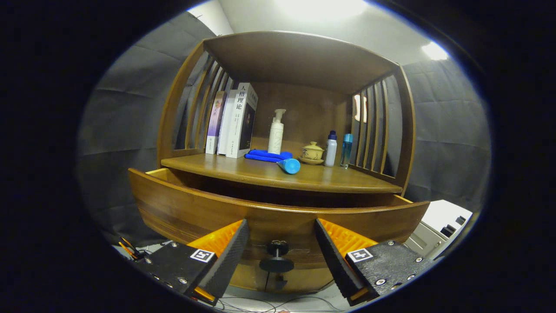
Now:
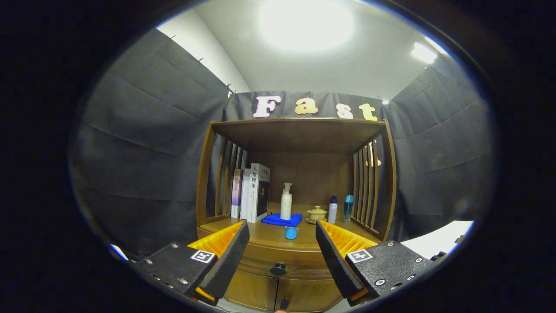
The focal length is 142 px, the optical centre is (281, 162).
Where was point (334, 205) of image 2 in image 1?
[333, 142]
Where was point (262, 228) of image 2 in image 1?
[245, 164]
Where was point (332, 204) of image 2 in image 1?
[330, 140]
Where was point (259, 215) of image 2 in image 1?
[241, 149]
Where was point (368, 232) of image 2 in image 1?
[376, 177]
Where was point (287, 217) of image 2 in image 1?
[277, 152]
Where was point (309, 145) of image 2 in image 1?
[308, 74]
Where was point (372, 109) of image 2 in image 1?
hidden
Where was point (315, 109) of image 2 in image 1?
hidden
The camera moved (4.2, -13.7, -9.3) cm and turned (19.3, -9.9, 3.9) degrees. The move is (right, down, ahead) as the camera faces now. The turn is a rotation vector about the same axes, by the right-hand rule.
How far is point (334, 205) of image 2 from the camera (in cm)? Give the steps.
Match in image 1: (333, 142)
Lens distortion: too large to triangulate
Depth ≈ 50.2 cm
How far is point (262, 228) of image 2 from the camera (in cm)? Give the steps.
Match in image 1: (245, 164)
Lens distortion: too large to triangulate
Depth ≈ 44.4 cm
